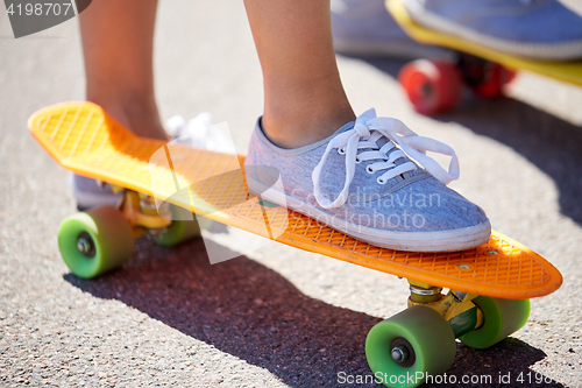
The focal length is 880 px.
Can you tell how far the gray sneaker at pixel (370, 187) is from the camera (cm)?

That's 78.2 centimetres.

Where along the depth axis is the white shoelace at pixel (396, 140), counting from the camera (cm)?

80.9 centimetres.

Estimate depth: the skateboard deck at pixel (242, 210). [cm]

Somewhere near 84.4 centimetres.

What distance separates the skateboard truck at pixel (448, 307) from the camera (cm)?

I'd estimate 77.4 centimetres.

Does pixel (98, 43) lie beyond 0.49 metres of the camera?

Yes.

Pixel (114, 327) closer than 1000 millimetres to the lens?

Yes.

